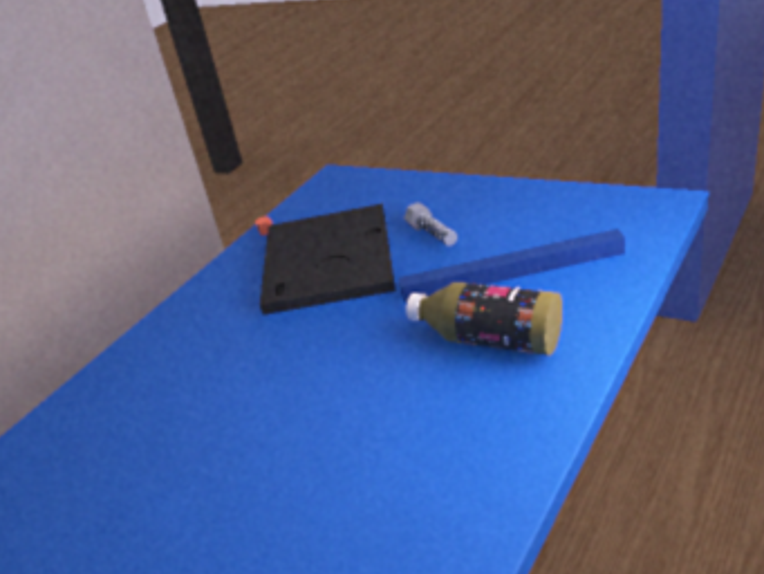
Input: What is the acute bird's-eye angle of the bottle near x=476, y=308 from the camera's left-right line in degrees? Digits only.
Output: 25
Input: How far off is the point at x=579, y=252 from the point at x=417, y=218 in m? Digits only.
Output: 0.238
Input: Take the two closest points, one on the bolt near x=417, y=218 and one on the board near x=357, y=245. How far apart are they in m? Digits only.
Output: 0.026
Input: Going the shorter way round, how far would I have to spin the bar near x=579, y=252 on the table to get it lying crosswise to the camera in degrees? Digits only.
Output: 8
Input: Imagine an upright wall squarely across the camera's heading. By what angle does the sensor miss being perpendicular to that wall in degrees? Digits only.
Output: 58
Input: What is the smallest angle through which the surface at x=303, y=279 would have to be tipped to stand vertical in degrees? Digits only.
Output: 89
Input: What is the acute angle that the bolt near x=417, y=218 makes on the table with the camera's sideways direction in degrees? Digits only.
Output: 62
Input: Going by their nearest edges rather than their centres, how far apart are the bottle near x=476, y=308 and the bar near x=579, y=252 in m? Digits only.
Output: 0.050
